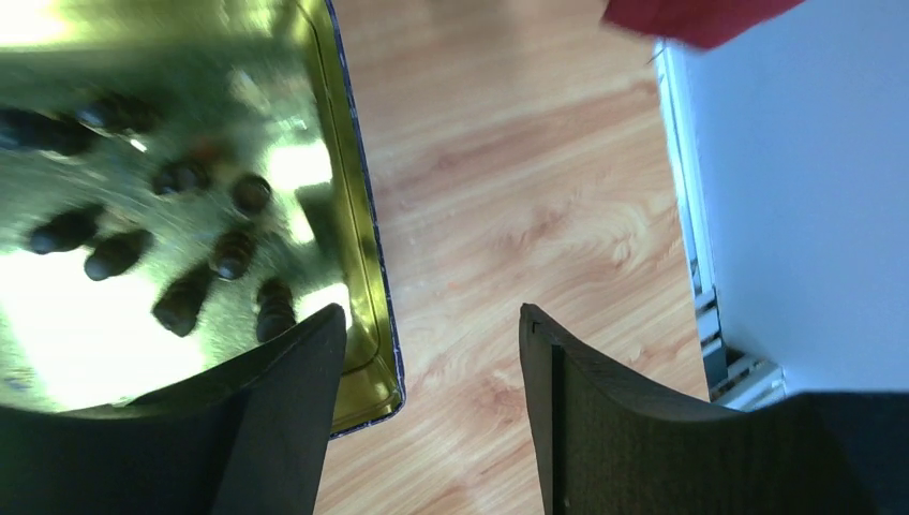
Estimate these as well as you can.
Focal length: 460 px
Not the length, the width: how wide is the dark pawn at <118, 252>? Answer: 1.4 centimetres
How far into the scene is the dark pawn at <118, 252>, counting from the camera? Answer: 18.2 centimetres
